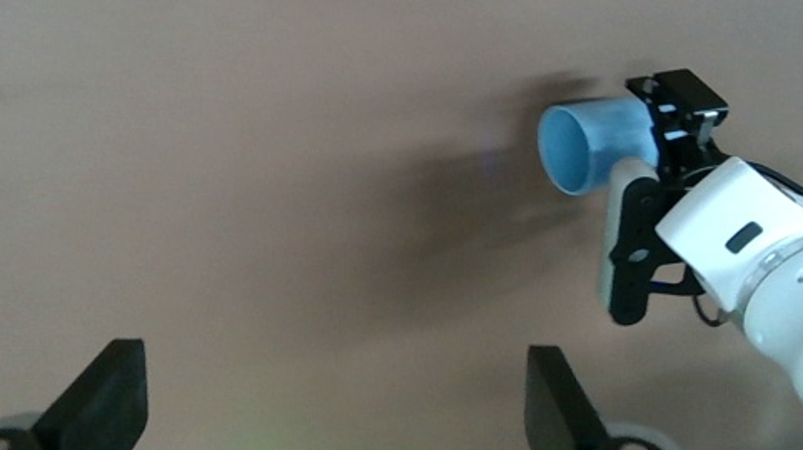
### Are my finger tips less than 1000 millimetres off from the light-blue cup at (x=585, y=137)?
yep

